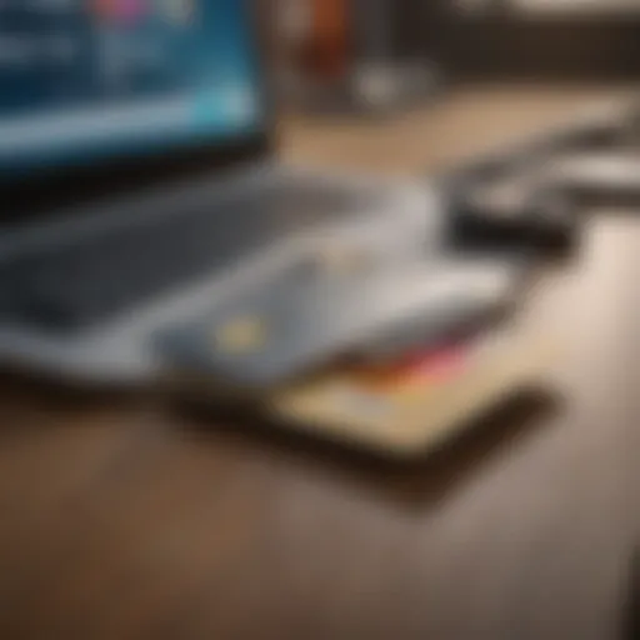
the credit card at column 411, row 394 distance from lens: 49 centimetres
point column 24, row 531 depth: 44 centimetres
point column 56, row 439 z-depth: 49 centimetres
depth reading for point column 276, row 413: 49 centimetres
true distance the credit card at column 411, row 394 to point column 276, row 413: 4 centimetres
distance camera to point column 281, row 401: 49 centimetres
